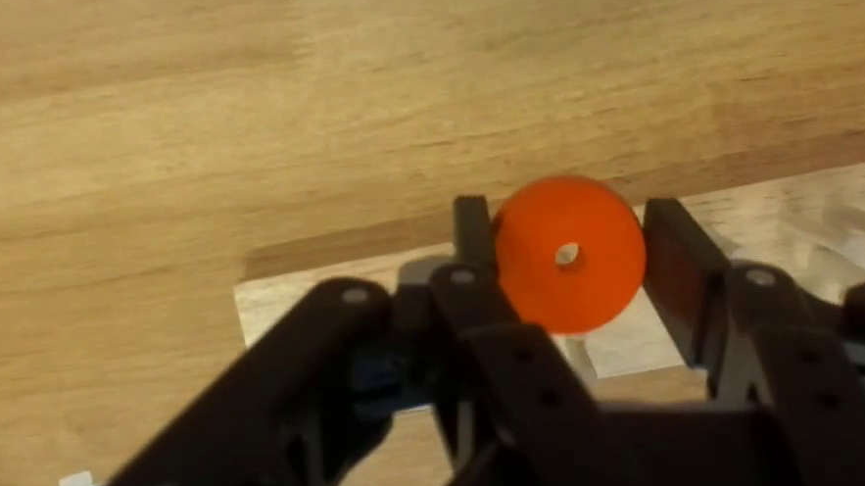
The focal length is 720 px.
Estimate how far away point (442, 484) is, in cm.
25.4
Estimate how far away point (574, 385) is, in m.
0.091
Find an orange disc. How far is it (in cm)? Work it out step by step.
Location: (570, 246)
Edge pixels: (560, 177), (582, 332)
Size in pixels = sqrt((582 - 560)**2 + (332 - 177)**2) = 157 px
Real size ~ 3.5 cm
Depth = focal length * real size / size in pixels = 720 * 3.5 / 157 = 16.1 cm
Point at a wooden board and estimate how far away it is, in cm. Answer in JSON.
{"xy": [626, 347], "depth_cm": 23.5}
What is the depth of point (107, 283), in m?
0.255
